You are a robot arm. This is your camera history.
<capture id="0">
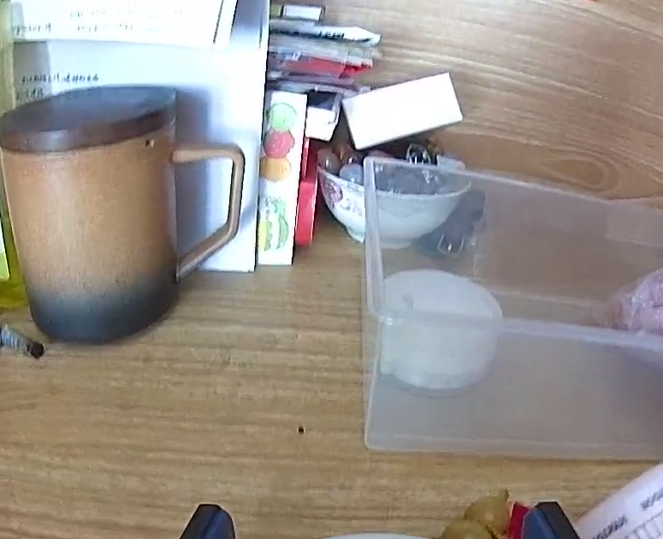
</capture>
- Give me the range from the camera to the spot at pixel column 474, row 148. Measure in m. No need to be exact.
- It's 0.41 metres away.
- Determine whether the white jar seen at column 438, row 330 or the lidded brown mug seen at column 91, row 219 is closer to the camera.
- The white jar sits closer.
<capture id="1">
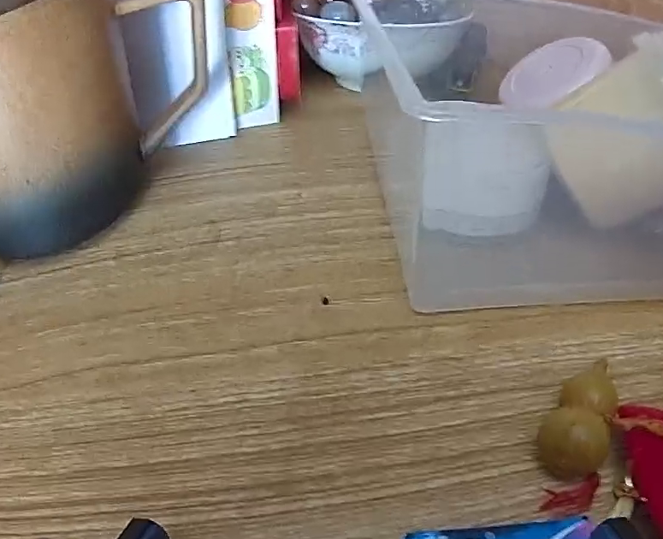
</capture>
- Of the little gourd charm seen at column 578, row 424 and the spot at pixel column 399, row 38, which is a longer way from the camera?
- It's the spot at pixel column 399, row 38.
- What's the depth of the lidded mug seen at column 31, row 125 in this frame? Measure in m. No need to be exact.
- About 0.16 metres from the camera.
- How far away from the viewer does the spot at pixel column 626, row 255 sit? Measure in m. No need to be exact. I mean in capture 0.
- I'd say 0.32 metres.
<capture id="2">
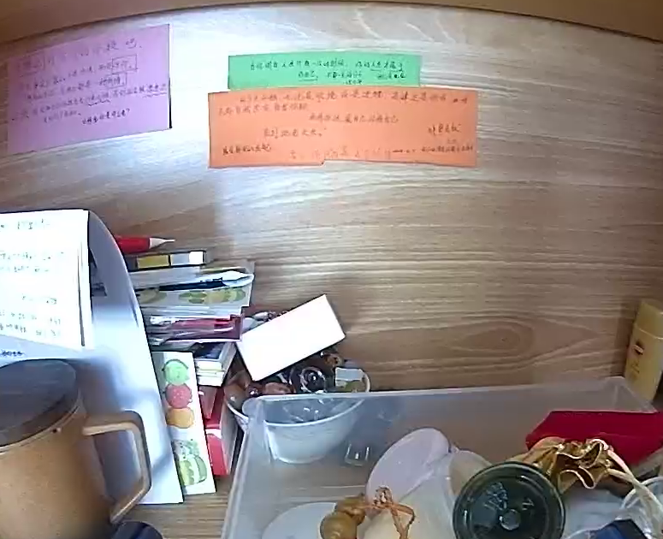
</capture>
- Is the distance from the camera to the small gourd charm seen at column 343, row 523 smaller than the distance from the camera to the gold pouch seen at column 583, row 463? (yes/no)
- No.
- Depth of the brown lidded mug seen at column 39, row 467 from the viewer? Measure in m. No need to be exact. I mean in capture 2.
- That's 0.23 metres.
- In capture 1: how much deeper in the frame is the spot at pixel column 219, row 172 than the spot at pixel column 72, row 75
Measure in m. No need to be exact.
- 0.08 metres, approximately.
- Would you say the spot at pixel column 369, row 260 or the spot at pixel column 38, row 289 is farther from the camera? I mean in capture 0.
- The spot at pixel column 38, row 289 lies farther out.
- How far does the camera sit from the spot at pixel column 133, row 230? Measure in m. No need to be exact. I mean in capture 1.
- Looks like 0.21 metres.
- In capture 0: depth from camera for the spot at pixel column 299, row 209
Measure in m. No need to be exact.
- Roughly 0.32 metres.
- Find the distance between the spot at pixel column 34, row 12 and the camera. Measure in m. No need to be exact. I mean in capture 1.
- Approximately 0.14 metres.
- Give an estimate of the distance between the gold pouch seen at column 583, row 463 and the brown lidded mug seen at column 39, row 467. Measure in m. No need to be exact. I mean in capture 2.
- About 0.27 metres apart.
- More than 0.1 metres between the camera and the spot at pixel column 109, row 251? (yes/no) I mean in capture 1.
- Yes.
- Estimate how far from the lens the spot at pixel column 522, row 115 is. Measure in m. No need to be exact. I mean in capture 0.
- Roughly 0.40 metres.
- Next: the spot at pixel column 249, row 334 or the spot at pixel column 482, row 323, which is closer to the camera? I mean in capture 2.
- The spot at pixel column 249, row 334, I think.
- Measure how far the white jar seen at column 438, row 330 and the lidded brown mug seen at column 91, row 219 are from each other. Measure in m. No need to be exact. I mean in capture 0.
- roughly 0.15 metres
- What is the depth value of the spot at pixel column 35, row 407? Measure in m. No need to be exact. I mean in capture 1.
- Approximately 0.14 metres.
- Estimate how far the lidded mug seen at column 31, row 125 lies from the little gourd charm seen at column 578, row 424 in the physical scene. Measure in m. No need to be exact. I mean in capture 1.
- About 0.20 metres apart.
